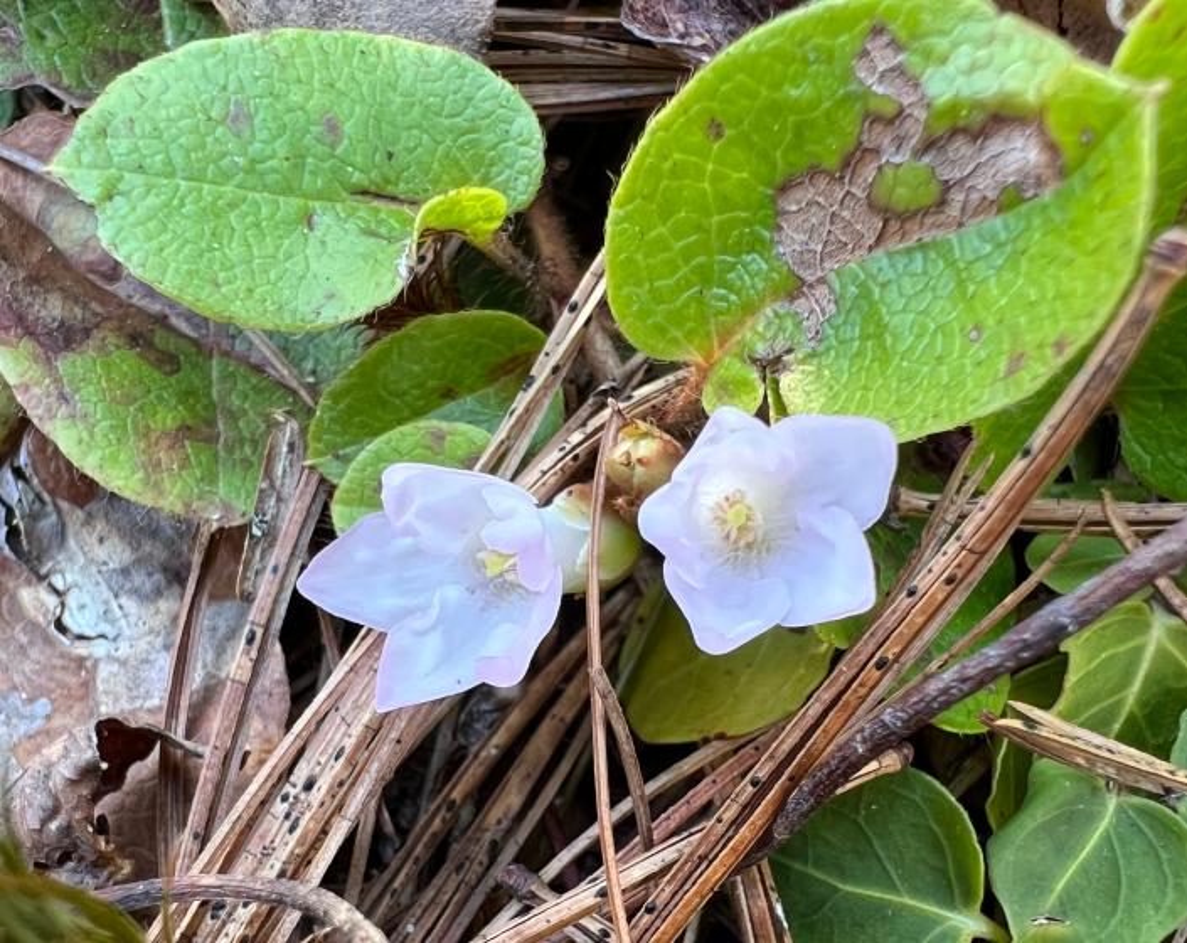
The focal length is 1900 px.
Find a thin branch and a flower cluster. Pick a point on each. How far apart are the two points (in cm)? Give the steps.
Thin branch: at (596, 694), depth ≈ 10.5 cm
Flower cluster: at (526, 554), depth ≈ 10.1 cm
Gap across the image ≈ 0.9 cm
Depth gap = 10.5 − 10.1 = 0.4 cm
Total distance = √(gap across the image² + depth gap²) = √(0.9² + 0.4²) = 1.0 cm
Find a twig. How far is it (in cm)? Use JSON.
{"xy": [250, 667], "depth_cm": 11.4}
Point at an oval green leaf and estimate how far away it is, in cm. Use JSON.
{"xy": [298, 169], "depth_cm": 11.1}
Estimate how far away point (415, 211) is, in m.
0.112
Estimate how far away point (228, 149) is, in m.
0.110
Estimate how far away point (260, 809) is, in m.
0.109
